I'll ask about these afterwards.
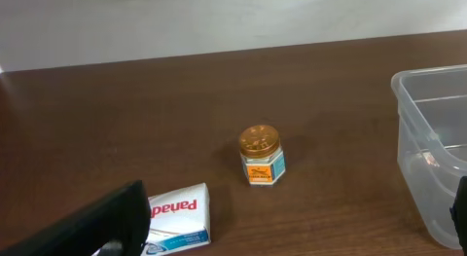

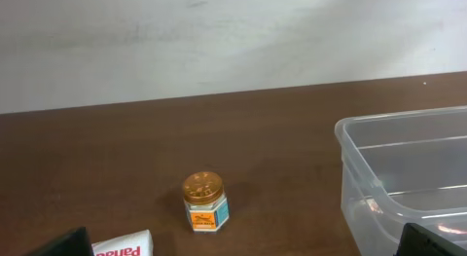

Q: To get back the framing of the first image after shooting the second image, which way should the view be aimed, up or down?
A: down
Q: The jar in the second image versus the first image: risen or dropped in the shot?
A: dropped
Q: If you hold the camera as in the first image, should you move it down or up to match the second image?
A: up
